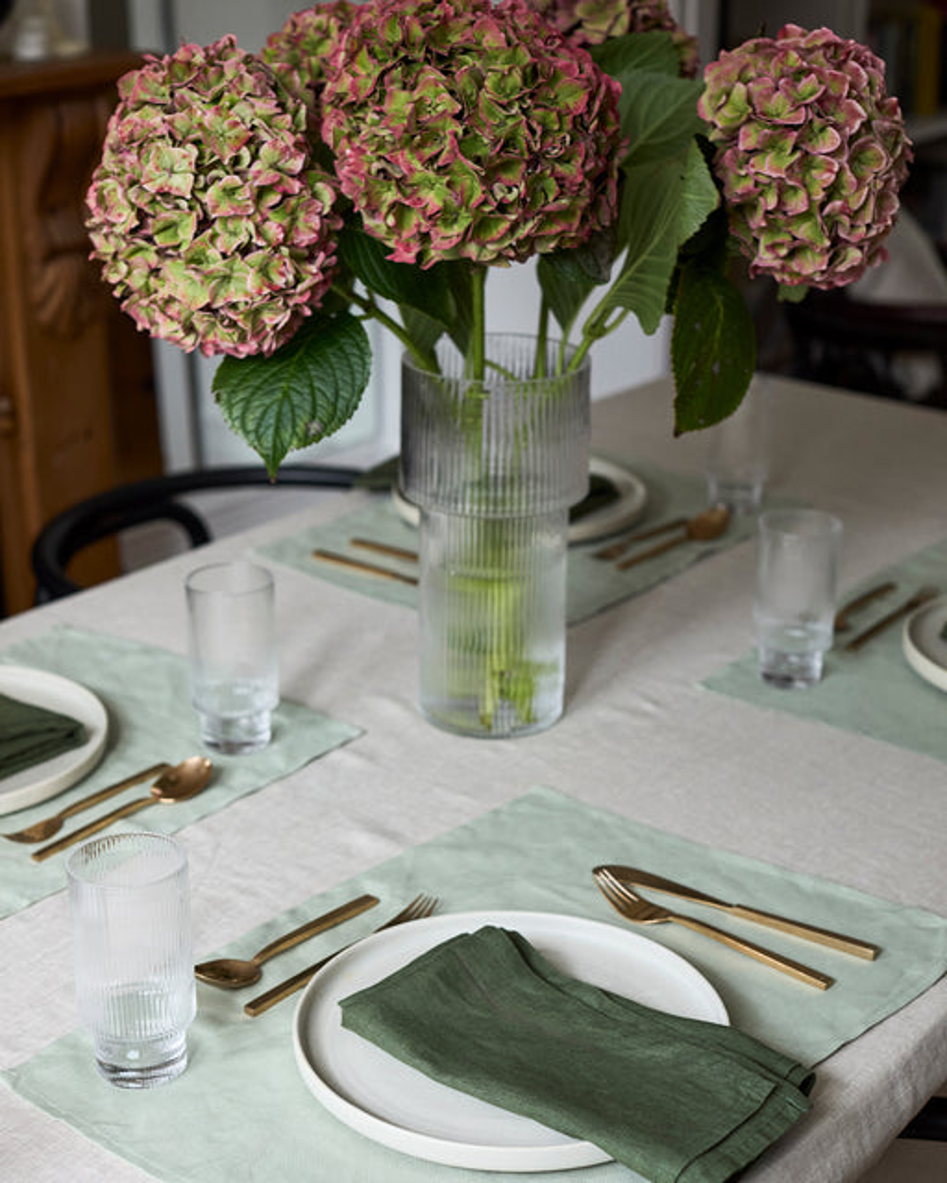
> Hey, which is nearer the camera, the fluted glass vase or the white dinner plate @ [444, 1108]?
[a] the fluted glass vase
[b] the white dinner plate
b
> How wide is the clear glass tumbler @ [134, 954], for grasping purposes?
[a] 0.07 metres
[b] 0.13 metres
a
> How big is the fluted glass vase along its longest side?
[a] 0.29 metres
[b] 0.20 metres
a
